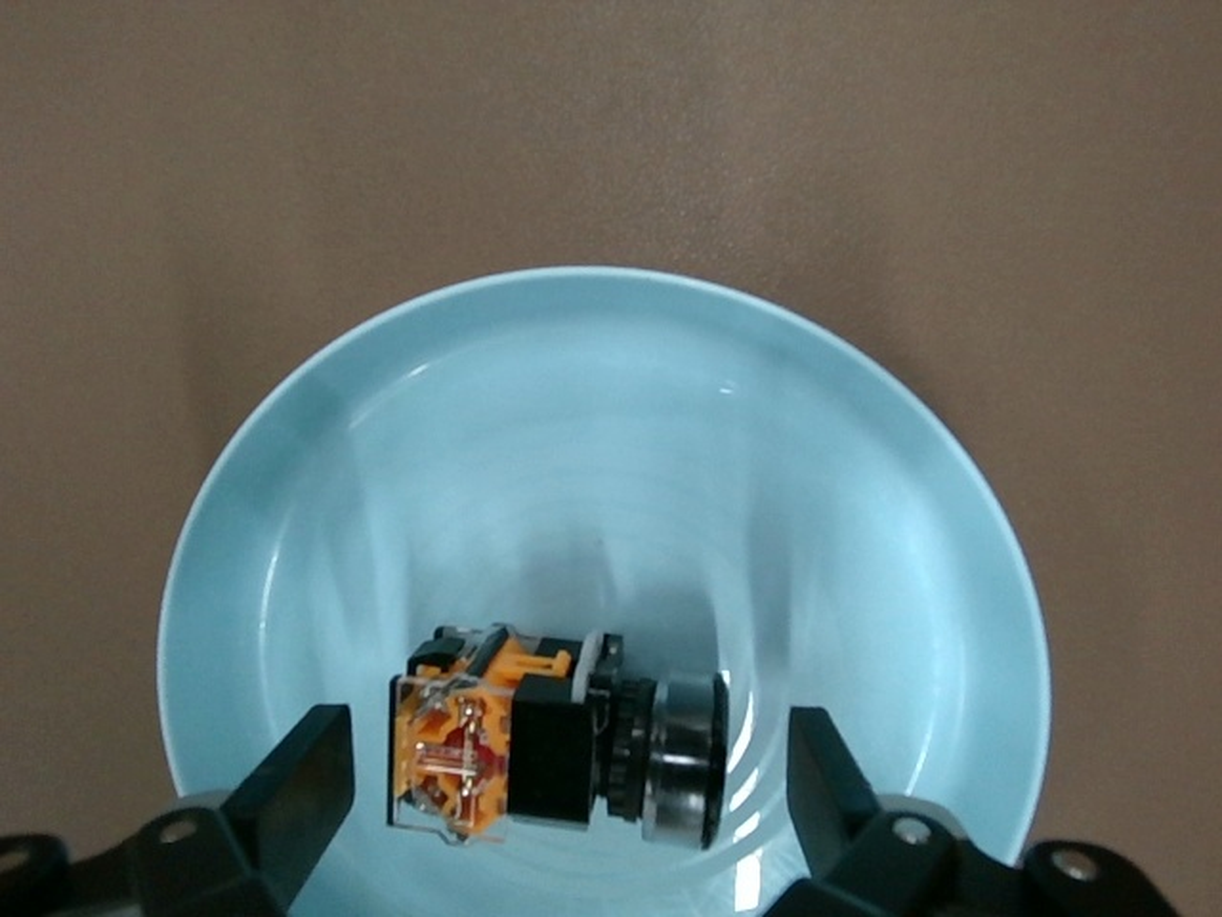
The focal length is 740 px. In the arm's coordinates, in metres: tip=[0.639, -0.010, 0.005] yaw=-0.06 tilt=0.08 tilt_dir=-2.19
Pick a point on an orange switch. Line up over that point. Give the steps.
Orange switch: at (554, 749)
Going straight down, the gripper lands at: (570, 746)
Error right in the picture ~ -0.002 m
Error up in the picture ~ 0.010 m
Picture right, in the arm's axes = (cos(yaw), sin(yaw)) = (cos(-0.06), sin(-0.06)) = (0.998, -0.060)
Picture up, in the arm's axes = (-sin(yaw), cos(yaw)) = (0.060, 0.998)
Move = error right * picture right + error up * picture up = -0.002 * (0.998, -0.060) + 0.010 * (0.060, 0.998) = (-0.001, 0.010) m
Target = tip + move = (0.639, -0.010) + (-0.001, 0.010) = (0.638, 0.000) m
Distance to move = sqrt((-0.001)**2 + 0.010**2) = 0.010 m
Lined up to begin with (within 0.02 m)? 0.010 < 0.02, so yes
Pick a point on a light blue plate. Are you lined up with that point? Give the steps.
Light blue plate: at (573, 421)
Going straight down, the gripper lands at: (570, 746)
Error right in the picture ~ 0.001 m
Error up in the picture ~ 0.071 m
Picture right, in the arm's axes = (cos(yaw), sin(yaw)) = (cos(-0.06), sin(-0.06)) = (0.998, -0.060)
Picture up, in the arm's axes = (-sin(yaw), cos(yaw)) = (0.060, 0.998)
Move = error right * picture right + error up * picture up = 0.001 * (0.998, -0.060) + 0.071 * (0.060, 0.998) = (0.005, 0.071) m
Target = tip + move = (0.639, -0.010) + (0.005, 0.071) = (0.644, 0.061) m
Distance to move = sqrt(0.005**2 + 0.071**2) = 0.071 m
Lined up (within 0.02 m)? 0.071 >= 0.02, so no
